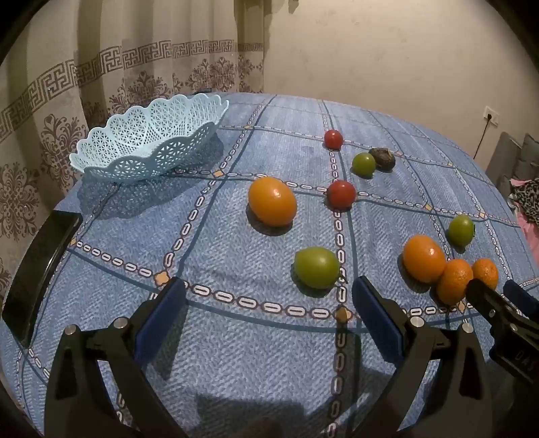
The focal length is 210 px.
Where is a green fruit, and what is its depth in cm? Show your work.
Position in the image: (317, 265)
Edges: (293, 266), (339, 268)
Size in pixels = √((339 - 293)² + (268 - 266)²) = 46 px
Real size ≈ 2.9 cm
Distance from the camera = focal length × real size / size in pixels = 210 × 2.9 / 46 = 13.2 cm
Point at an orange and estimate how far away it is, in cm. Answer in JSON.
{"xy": [423, 259], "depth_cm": 12.1}
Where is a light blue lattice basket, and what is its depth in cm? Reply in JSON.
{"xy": [141, 143], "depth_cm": 26.1}
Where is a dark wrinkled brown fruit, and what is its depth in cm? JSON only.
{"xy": [384, 158], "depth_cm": 23.1}
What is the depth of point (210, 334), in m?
0.11
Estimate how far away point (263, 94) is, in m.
0.47
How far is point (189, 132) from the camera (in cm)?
27.1
